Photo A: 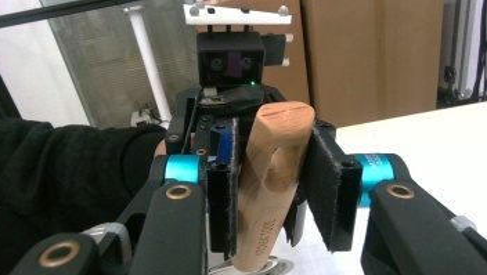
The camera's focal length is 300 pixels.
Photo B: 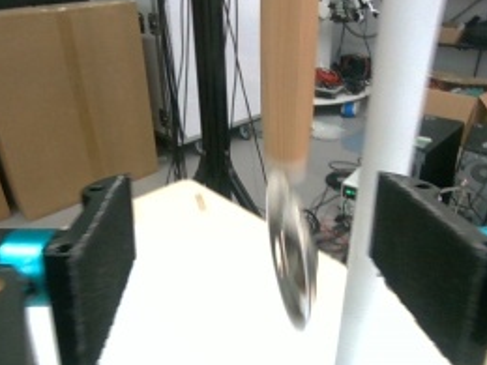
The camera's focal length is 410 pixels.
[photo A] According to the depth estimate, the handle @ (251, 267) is 14 cm from the camera.
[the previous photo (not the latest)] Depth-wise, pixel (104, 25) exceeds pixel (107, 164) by 183 cm.
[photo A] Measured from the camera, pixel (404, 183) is 7 cm away.
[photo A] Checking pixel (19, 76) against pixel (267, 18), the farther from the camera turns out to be pixel (19, 76).
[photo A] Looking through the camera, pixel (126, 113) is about 246 cm away.
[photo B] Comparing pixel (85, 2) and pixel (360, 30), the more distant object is pixel (360, 30).
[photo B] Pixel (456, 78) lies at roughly 271 cm from the camera.
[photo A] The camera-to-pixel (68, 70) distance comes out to 218 cm.
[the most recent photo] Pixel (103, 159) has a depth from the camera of 201 cm.
